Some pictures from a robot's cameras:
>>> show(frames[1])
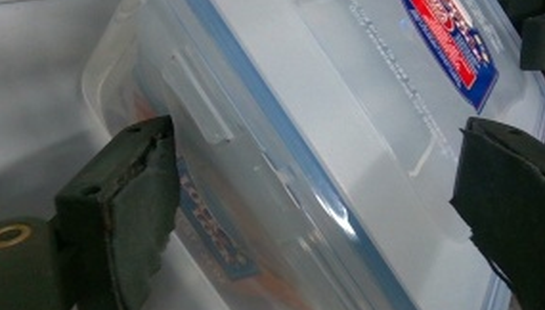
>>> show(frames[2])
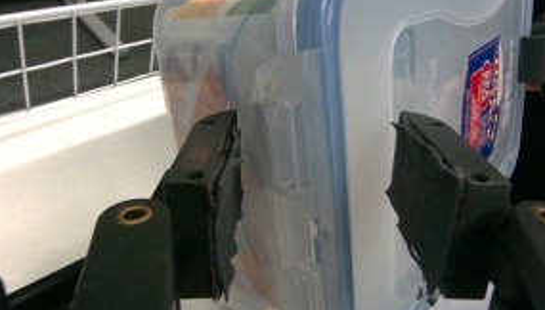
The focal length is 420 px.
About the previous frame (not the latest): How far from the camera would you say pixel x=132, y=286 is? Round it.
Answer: Somewhere near 7 centimetres.
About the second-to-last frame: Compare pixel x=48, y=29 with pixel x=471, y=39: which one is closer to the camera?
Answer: pixel x=48, y=29
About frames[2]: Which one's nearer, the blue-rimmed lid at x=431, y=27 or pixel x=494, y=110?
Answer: Going with the blue-rimmed lid at x=431, y=27.
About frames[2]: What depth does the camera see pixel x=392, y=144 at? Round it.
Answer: Pixel x=392, y=144 sits about 13 centimetres away.
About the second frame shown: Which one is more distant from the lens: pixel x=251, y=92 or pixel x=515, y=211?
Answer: It's pixel x=251, y=92.
